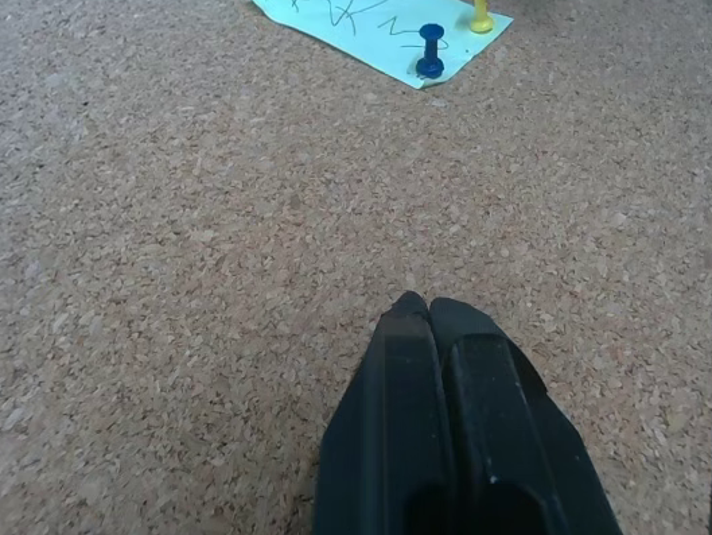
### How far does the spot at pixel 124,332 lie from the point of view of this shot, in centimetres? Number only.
10.4

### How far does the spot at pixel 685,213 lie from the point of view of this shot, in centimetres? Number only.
12.0

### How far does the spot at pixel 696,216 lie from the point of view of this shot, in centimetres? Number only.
12.0

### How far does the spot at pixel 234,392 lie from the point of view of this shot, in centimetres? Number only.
9.7

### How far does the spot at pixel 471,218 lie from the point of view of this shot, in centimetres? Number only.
11.9

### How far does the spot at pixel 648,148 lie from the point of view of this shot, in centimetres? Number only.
13.3

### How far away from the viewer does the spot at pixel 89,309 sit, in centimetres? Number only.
10.7

